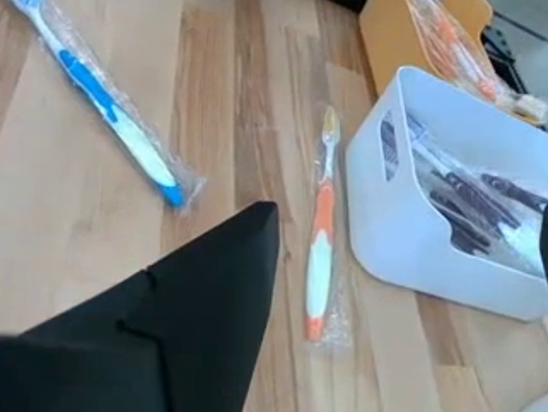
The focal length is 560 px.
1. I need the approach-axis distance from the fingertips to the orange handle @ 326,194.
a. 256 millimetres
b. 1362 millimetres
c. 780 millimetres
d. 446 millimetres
a.
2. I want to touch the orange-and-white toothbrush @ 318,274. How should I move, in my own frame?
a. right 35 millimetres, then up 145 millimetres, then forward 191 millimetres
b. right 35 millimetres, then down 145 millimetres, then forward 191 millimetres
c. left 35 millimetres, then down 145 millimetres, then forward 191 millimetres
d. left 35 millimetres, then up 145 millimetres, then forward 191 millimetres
c.
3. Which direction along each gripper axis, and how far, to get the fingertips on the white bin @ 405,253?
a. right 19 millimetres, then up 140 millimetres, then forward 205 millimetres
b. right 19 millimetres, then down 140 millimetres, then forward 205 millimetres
b.
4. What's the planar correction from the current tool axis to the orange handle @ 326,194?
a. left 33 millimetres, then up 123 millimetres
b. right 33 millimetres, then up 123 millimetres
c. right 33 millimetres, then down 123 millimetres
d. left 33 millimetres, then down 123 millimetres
d.
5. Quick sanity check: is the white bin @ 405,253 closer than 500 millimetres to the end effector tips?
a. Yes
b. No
a.
